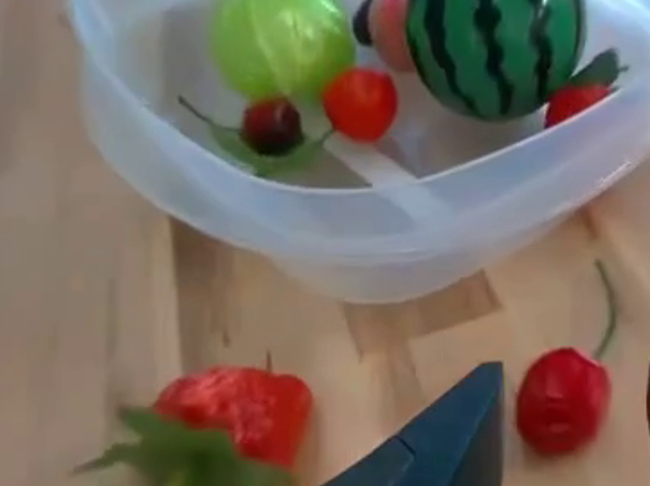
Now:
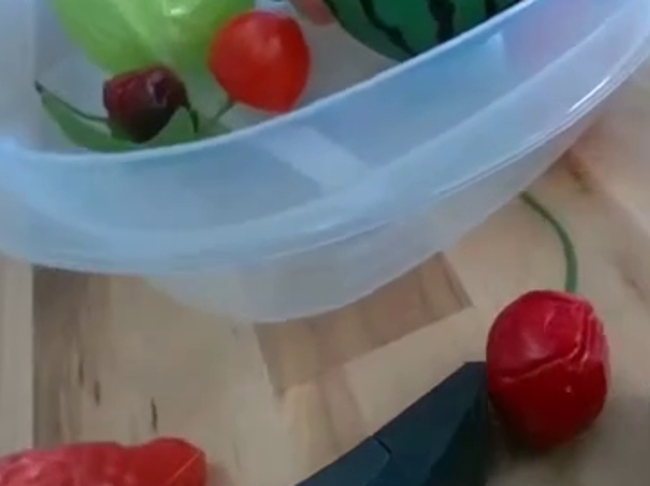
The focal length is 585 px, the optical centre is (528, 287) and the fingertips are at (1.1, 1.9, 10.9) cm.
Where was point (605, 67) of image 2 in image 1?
[625, 158]
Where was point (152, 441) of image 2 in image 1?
[282, 376]
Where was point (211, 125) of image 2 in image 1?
[316, 146]
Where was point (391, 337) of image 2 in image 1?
[442, 325]
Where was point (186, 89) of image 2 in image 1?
[300, 116]
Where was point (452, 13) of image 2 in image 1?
[512, 93]
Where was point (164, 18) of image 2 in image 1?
[295, 65]
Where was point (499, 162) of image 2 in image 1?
[539, 219]
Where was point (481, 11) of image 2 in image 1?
[533, 94]
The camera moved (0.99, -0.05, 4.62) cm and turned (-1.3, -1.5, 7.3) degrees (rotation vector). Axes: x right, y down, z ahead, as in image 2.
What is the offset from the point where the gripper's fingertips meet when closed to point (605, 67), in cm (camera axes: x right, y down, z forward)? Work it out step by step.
In image 1: (625, 158)
Lens distortion: small
Corrected for the turn = (625, 158) rotated by (1.3, 1.5, -7.3) degrees = (623, 131)
Parallax in y = 131 - 67 = 64 px
Pixels from centre = 131 - 287 = -156 px
Depth = (focal length × move down - pixels from centre × move ahead) / parallax = (585 × (-0.05) - (-156) × 4.62) / 64 = (-29.25 - (-720.72)) / 64 = 691.47 / 64 = 10.8 cm
Right of the camera = (x - centre x) × depth / focal length = (605 - 528) × 10.8 / 585 = 1.4 cm
Down from the camera = (y - centre y) × depth / focal length = (67 - 287) × 10.8 / 585 = -4.1 cm
Offset = (right, down, depth) - fingertips = (1.4, -4.1, 10.8) - (1.1, 1.9, 10.9) = (0.3, -6.0, -0.1) cm
Between the fingers? no
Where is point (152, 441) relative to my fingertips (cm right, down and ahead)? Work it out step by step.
In image 1: (282, 376)
Lens distortion: small
Corrected for the turn = (282, 376) rotated by (1.3, 1.5, -7.3) degrees = (313, 391)
Parallax in x = 313 - 152 = 161 px
Pixels from centre = 313 - 528 = -215 px
Depth = (focal length × move right - pixels from centre × move ahead) / parallax = (585 × 0.99 - (-215) × 4.62) / 161 = (579.15 - (-993.3)) / 161 = 1572.45 / 161 = 9.8 cm
Right of the camera = (x - centre x) × depth / focal length = (152 - 528) × 9.8 / 585 = -6.3 cm
Down from the camera = (y - centre y) × depth / focal length = (441 - 287) × 9.8 / 585 = 2.6 cm
Offset = (right, down, depth) - fingertips = (-6.3, 2.6, 9.8) - (1.1, 1.9, 10.9) = (-7.4, 0.7, -1.1) cm
Between the fingers? no
